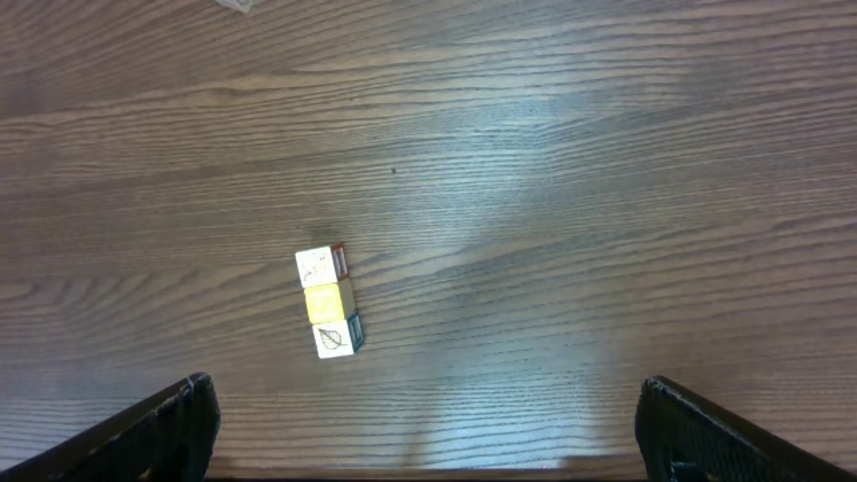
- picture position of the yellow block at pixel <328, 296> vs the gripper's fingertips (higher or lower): higher
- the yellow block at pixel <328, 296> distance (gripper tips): 26 centimeters
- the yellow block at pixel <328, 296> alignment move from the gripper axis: left 8 centimeters, down 12 centimeters
